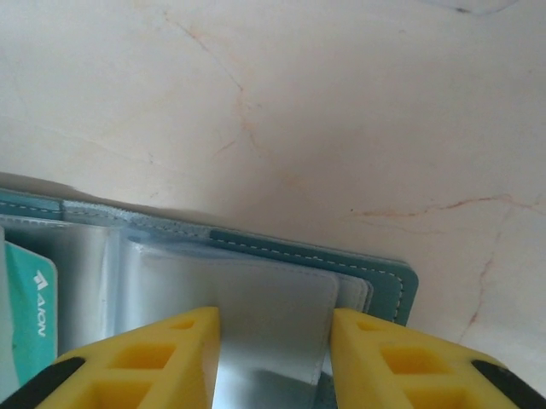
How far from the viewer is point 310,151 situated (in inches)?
3.36

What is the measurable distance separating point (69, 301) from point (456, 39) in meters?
0.12

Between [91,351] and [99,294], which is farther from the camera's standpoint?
[99,294]

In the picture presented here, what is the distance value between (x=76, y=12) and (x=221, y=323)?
0.09 metres

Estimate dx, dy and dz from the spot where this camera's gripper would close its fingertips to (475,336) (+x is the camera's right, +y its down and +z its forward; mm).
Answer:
(57, 4, 0)

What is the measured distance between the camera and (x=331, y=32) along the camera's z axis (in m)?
0.08

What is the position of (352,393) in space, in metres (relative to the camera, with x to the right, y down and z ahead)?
(0.018, 0.041, 0.073)

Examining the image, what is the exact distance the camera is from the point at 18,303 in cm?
8.7

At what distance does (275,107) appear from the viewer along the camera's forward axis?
0.08m

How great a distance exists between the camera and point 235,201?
9.1 cm

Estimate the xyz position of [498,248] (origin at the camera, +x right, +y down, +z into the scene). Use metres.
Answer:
(0.059, 0.011, 0.087)

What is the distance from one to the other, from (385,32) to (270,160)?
0.04 meters

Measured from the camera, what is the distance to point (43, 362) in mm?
93

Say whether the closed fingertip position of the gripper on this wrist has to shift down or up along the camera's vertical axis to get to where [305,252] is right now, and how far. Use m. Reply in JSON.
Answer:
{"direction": "up", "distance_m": 0.021}

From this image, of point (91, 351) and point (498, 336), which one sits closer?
point (91, 351)

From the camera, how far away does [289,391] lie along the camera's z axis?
0.09 meters

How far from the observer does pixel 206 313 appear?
0.09 metres

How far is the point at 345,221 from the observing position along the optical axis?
0.09 metres

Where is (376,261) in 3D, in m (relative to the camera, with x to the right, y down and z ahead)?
(0.028, 0.015, 0.090)

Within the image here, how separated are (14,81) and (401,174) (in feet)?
0.34

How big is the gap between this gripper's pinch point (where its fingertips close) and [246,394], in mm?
23

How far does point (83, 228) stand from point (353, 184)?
74mm

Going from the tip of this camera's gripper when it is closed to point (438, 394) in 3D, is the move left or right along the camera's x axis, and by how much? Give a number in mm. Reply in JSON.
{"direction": "right", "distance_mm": 28}

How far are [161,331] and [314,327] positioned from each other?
0.128 ft
